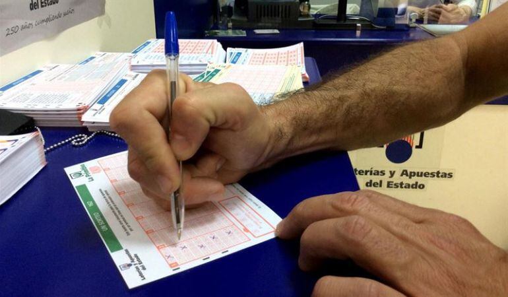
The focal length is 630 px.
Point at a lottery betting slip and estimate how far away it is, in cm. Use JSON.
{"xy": [154, 227], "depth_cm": 40.9}
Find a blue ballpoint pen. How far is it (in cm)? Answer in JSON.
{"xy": [174, 92], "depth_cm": 40.6}
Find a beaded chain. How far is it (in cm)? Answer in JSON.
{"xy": [76, 139], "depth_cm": 52.1}
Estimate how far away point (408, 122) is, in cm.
54.0
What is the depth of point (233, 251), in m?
0.389
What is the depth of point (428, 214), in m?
0.392
